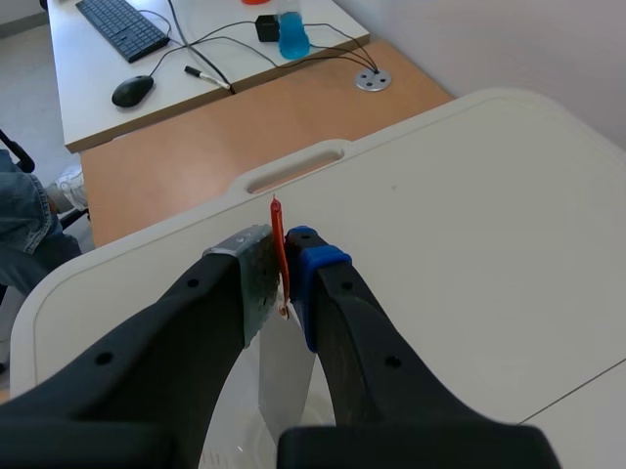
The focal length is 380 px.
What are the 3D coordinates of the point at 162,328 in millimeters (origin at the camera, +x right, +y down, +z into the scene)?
(-29, 18, 72)

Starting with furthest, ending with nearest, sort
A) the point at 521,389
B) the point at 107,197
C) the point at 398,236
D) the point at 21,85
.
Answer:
the point at 21,85
the point at 107,197
the point at 398,236
the point at 521,389

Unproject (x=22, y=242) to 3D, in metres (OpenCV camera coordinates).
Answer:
(-0.667, 0.023, 0.849)

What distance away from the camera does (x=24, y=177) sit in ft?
2.90

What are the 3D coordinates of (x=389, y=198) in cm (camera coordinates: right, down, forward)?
(6.3, -3.0, 34.2)

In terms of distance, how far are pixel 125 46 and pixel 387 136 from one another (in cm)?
83.6

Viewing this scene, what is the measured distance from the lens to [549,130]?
37.0cm

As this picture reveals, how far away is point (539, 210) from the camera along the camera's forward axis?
0.32 meters

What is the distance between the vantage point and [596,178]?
33.4 centimetres

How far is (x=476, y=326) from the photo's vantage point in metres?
0.27

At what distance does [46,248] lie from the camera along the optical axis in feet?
2.94

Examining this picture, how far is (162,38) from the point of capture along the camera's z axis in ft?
2.98

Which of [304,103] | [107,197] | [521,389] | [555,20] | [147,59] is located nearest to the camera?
[521,389]

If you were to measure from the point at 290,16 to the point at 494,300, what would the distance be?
74.7 cm

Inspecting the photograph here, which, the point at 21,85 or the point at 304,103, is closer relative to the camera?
the point at 304,103

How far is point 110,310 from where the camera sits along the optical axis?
0.30m

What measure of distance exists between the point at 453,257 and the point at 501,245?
4.1cm

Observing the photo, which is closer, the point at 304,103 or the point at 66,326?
the point at 66,326

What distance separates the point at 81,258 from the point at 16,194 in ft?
2.27

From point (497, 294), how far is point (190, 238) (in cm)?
25.4

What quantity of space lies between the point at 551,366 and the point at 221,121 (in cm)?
69.3

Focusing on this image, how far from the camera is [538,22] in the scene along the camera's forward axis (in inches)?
20.33

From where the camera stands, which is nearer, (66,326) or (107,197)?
(66,326)
